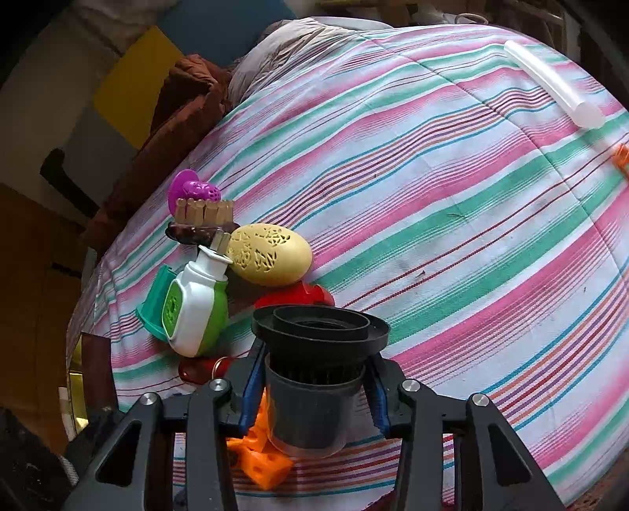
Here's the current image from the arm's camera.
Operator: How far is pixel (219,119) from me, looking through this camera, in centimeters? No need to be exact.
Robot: 29 centimeters
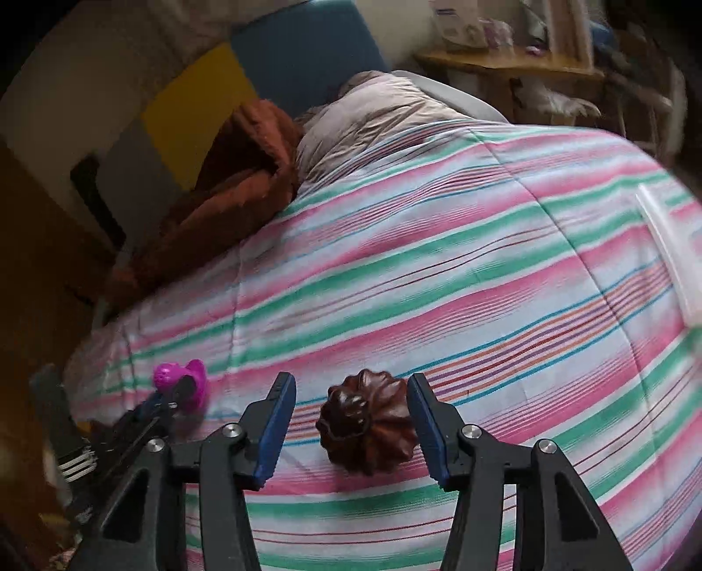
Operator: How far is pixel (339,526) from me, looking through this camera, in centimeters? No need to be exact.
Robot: 14 centimeters
